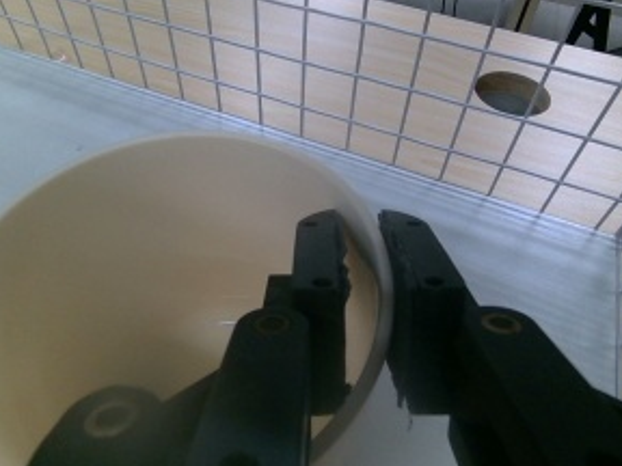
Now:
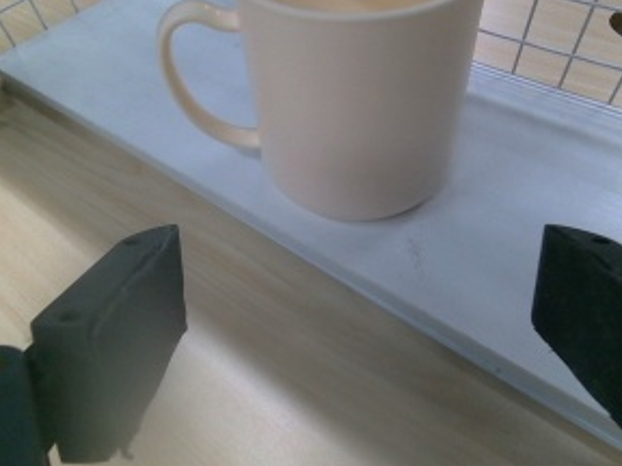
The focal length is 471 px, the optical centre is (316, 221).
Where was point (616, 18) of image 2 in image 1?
[480, 82]
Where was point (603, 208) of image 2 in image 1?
hidden
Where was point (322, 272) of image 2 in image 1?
hidden
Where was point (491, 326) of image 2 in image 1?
out of view
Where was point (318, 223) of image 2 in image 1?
hidden
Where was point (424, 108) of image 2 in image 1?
hidden
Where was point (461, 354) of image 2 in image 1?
out of view
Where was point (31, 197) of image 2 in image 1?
out of view
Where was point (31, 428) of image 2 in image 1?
on the gripper
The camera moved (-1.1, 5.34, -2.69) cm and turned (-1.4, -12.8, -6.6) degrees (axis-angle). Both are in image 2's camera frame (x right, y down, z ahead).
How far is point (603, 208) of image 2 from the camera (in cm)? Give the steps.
In image 1: hidden, so can't triangulate
Depth ~ 19.3 cm
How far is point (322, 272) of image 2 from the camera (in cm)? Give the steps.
In image 1: hidden, so can't triangulate
Depth ~ 20.1 cm
